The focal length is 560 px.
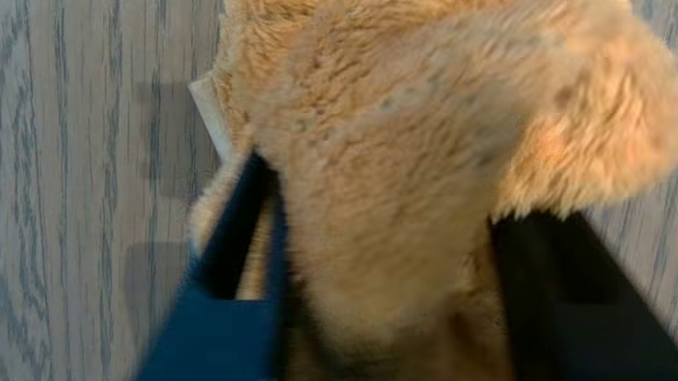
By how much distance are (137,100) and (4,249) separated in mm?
53

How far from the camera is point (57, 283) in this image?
14.9 centimetres

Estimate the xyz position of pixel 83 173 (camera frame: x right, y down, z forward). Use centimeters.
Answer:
(-6.4, -0.5, 14.0)

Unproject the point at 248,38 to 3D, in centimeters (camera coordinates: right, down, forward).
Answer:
(-1.9, -3.2, 11.4)

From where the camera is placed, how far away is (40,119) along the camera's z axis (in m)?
0.14

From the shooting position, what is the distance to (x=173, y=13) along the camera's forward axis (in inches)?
5.07

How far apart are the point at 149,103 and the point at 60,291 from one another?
0.06 meters

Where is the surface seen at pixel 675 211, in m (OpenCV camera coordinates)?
(0.095, 0.006, 0.157)

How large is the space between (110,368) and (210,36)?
96 millimetres

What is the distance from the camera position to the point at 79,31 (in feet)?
0.42

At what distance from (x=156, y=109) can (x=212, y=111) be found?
0.54 inches

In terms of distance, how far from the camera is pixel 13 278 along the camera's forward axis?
0.484 feet

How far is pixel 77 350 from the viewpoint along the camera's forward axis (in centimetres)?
15.6

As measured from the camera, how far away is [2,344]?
154 millimetres

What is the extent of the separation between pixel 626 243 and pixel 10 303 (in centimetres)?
16.9

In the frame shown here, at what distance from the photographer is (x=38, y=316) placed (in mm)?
152

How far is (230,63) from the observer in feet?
0.41

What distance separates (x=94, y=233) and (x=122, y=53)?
47 millimetres
